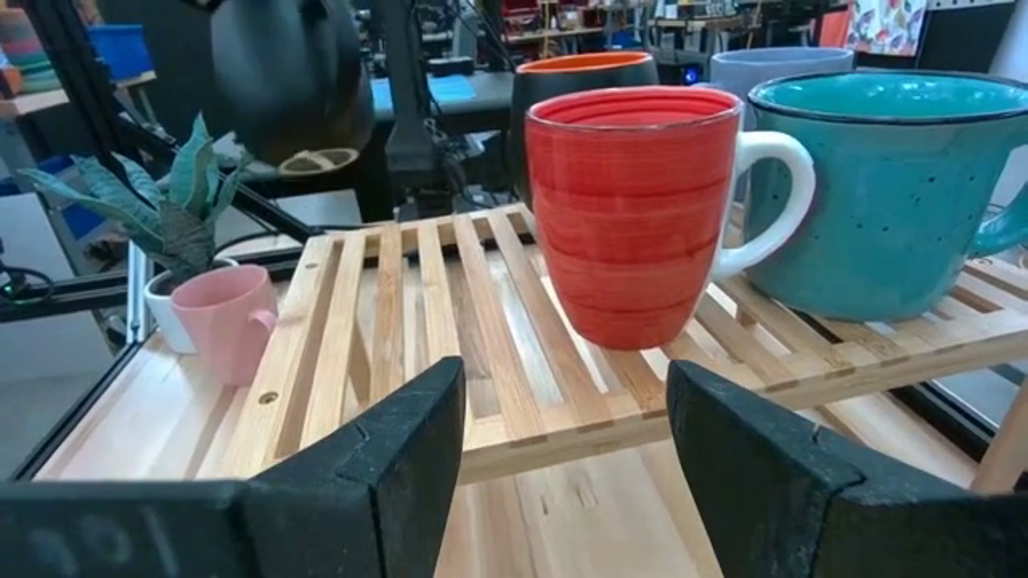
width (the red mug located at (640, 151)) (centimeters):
12
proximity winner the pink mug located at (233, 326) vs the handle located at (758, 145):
handle
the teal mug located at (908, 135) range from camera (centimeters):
20
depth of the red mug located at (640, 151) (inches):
7
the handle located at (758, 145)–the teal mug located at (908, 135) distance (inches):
2
